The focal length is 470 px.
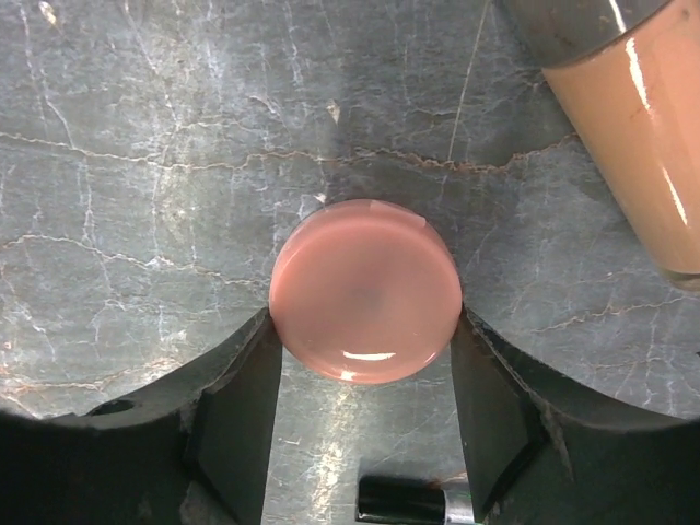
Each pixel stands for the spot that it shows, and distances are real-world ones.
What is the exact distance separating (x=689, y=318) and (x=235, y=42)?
161 millimetres

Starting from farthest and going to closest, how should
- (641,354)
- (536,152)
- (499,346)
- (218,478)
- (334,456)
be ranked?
(334,456) → (641,354) → (536,152) → (499,346) → (218,478)

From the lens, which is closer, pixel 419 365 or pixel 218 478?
pixel 218 478

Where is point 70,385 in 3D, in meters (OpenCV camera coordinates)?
(-0.099, 0.044, 0.171)

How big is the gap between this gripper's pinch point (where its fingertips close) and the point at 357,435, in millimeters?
55

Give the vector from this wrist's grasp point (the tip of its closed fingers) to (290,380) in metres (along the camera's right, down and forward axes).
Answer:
(-0.026, 0.024, 0.017)

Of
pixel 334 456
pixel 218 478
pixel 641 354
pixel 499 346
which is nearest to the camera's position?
pixel 218 478

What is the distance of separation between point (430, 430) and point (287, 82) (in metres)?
0.129

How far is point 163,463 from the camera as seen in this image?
6.3cm

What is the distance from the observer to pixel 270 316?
132 mm

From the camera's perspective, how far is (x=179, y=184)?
0.137m

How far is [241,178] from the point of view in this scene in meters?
0.135

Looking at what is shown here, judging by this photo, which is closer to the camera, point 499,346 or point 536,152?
point 499,346

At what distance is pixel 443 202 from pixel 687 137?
60 millimetres

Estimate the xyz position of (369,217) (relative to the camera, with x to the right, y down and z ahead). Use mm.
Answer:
(5, -12, 123)

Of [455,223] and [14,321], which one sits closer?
[455,223]

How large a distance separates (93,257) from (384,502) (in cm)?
13.5

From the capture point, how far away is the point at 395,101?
124 millimetres

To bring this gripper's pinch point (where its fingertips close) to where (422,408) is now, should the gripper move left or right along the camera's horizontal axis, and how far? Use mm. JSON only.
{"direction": "right", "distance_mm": 21}

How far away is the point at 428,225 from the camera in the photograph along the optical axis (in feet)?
0.425

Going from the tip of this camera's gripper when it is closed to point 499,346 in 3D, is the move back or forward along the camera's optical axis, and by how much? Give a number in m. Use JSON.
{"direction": "back", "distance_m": 0.044}

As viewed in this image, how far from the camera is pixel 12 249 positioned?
0.486ft

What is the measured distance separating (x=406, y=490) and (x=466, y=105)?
0.474ft

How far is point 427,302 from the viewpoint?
0.128 meters

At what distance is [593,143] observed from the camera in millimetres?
108

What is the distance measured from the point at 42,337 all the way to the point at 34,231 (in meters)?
0.040

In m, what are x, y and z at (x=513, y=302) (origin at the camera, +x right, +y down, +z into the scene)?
(0.052, 0.013, 0.149)
